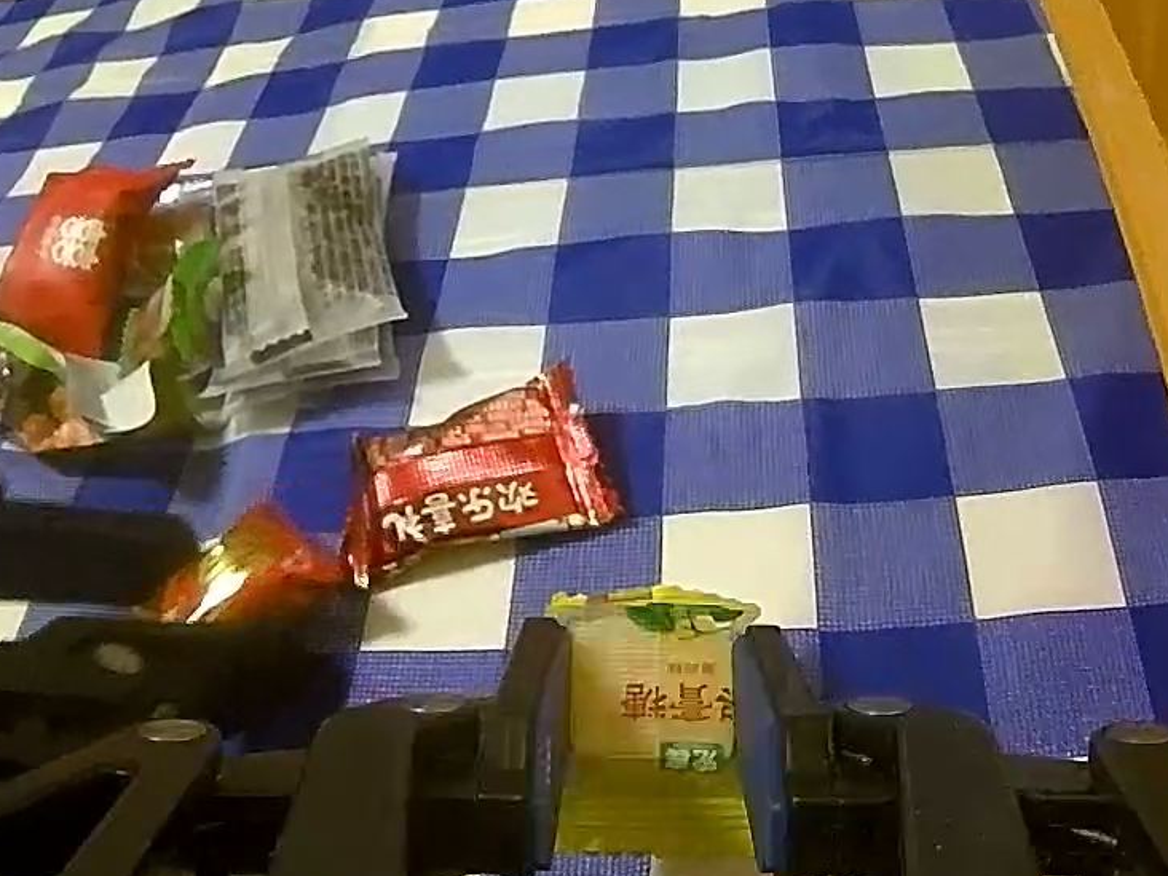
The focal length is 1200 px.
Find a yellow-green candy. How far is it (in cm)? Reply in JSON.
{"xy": [656, 674], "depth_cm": 13.7}
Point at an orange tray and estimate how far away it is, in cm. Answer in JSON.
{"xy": [1132, 155], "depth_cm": 18.3}
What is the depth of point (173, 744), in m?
0.085
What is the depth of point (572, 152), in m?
0.321
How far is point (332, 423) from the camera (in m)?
0.257
